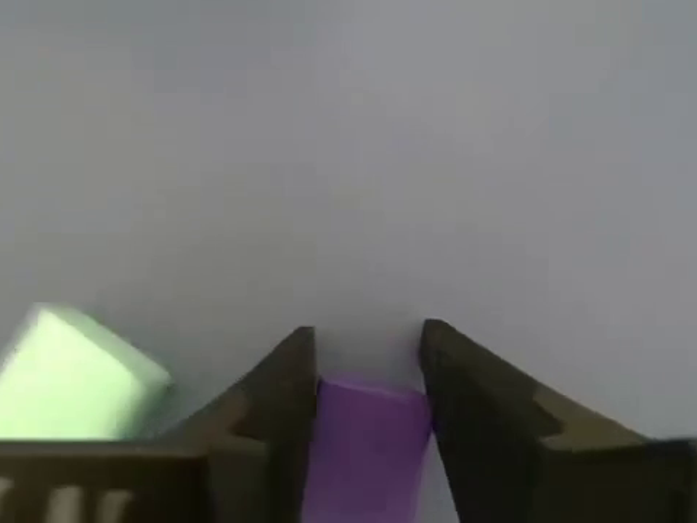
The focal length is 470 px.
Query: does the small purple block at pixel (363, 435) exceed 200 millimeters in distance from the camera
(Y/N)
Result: N
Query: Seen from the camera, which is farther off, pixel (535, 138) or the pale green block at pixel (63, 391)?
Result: pixel (535, 138)
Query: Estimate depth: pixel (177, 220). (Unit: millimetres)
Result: 111 millimeters
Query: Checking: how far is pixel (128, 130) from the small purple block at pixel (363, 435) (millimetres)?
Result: 91 millimeters
